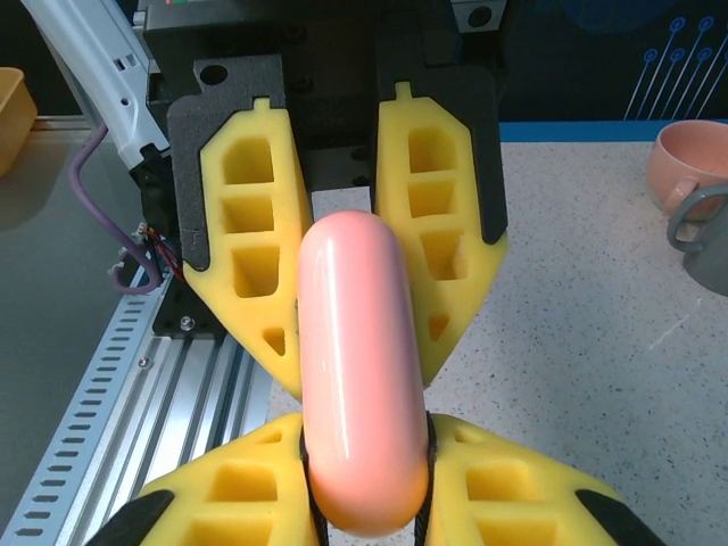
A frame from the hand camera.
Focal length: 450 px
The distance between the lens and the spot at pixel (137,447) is 351 mm.
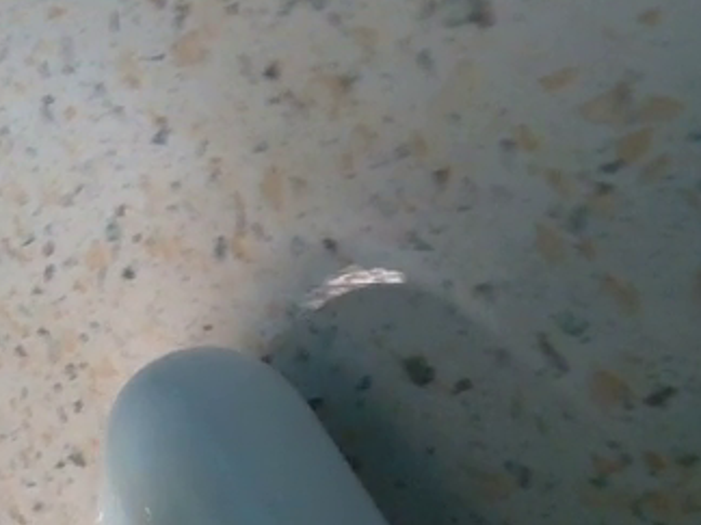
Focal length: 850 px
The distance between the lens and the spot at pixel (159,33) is 107 mm.
